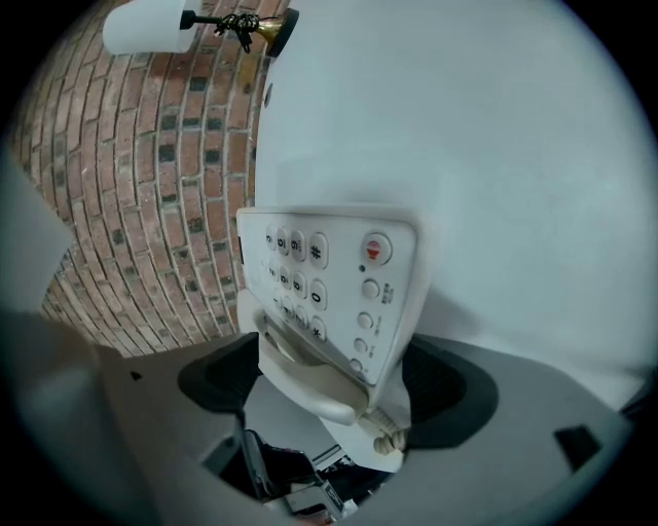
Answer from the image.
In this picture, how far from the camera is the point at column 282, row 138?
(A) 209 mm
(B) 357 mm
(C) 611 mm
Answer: A
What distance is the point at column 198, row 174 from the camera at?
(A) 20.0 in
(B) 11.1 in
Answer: B
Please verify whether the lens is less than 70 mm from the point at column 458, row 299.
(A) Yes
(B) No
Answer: B
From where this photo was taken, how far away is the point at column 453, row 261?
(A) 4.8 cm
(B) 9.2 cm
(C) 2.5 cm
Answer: B
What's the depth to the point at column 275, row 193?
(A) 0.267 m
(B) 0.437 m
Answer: A
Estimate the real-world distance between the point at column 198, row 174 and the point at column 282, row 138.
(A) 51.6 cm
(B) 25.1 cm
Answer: B
